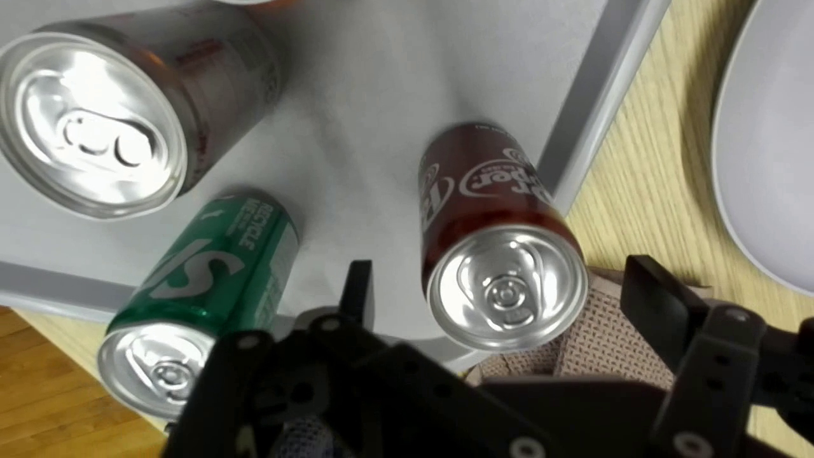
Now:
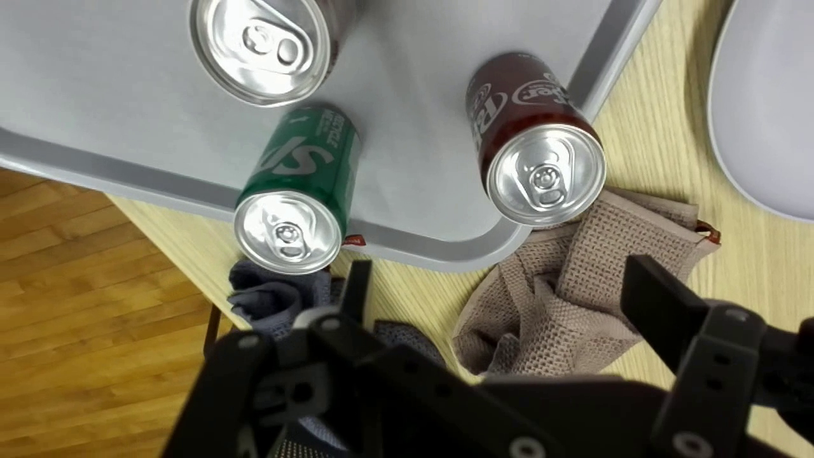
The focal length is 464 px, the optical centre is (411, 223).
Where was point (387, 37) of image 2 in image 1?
[318, 112]
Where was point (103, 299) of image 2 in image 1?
[83, 380]
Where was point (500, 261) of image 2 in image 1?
[479, 362]
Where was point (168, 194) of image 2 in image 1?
[72, 303]
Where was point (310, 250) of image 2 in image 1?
hidden
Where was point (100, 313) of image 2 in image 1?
[80, 395]
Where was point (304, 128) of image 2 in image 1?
[214, 226]
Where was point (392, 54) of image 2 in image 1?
[326, 130]
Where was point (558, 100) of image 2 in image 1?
[518, 189]
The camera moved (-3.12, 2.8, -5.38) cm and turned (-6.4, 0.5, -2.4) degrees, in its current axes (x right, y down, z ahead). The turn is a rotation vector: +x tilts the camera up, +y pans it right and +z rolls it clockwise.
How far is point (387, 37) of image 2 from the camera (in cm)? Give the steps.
In image 1: (318, 112)
Lens distortion: small
Corrected for the turn = (318, 112) rotated by (6.4, -0.5, 2.4) degrees = (317, 51)
Shift in x = 317 − 387 = -70 px
Pixels from centre = 317 − 411 = -94 px
Depth = (focal length × move right − pixels from centre × move ahead) ÷ shift = (464 × (-3.12) − (-94) × (-5.38)) ÷ (-70) = (-1447.68 − 505.72) ÷ (-70) = -1953.4 ÷ (-70) = 27.9 cm
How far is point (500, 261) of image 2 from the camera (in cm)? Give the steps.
In image 1: (479, 362)
Lens distortion: small
Corrected for the turn = (479, 362) rotated by (6.4, -0.5, 2.4) degrees = (468, 310)
Shift in y = 310 − 261 = 49 px
Pixels from centre = 310 − 223 = 87 px
Depth = (focal length × move down − pixels from centre × move ahead) ÷ shift = (464 × 2.8 − 87 × (-5.38)) ÷ 49 = (1299.2 − (-468.06)) ÷ 49 = 1767.26 ÷ 49 = 36.1 cm
